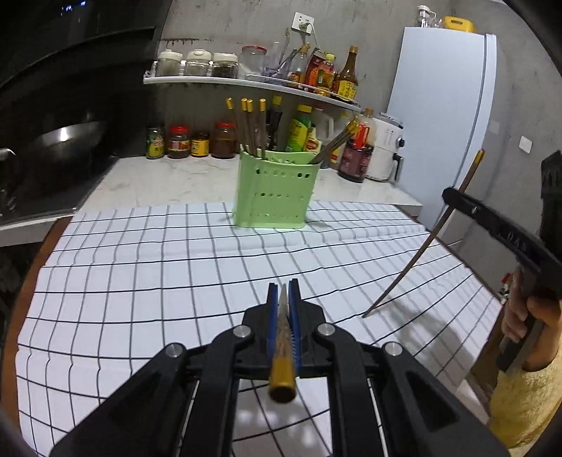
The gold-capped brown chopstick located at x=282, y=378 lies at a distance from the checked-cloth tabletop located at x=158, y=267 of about 10 inches.
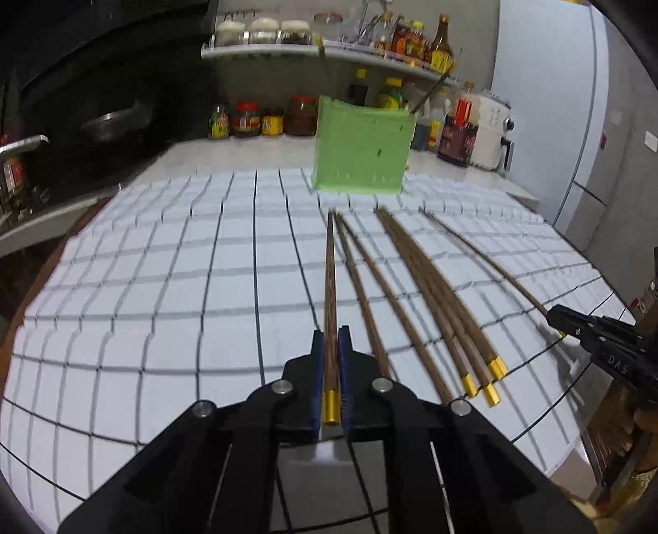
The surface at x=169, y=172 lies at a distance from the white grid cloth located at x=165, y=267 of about 13 inches.
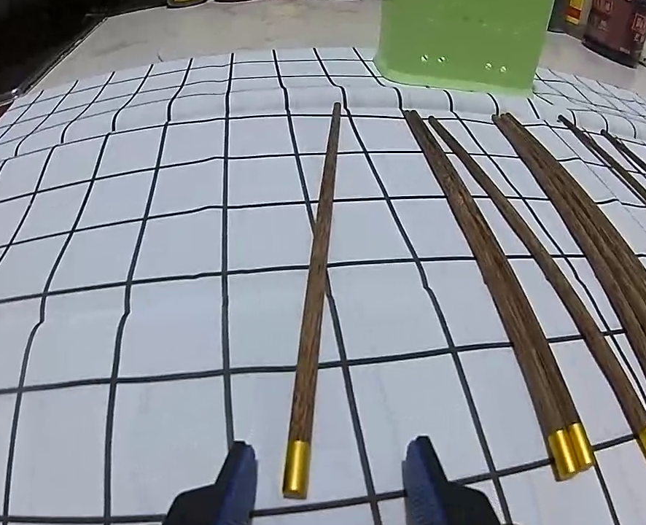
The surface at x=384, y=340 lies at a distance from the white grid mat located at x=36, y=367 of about 5 inches.
